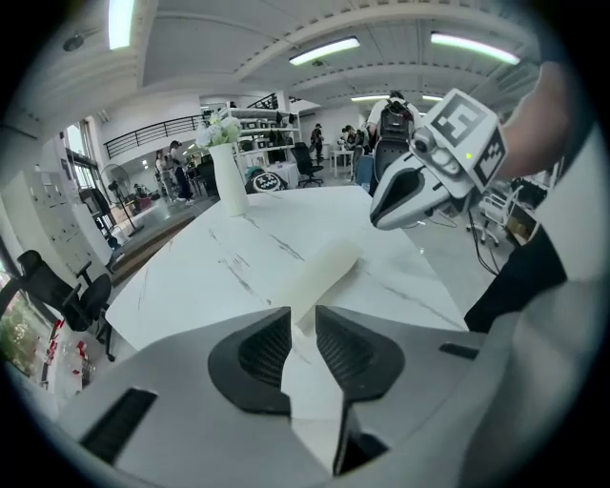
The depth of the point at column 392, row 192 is 0.6 feet.
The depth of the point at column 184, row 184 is 10.2 feet.
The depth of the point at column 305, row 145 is 11.3 feet.
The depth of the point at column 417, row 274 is 0.7 feet.
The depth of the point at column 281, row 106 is 10.9 feet.
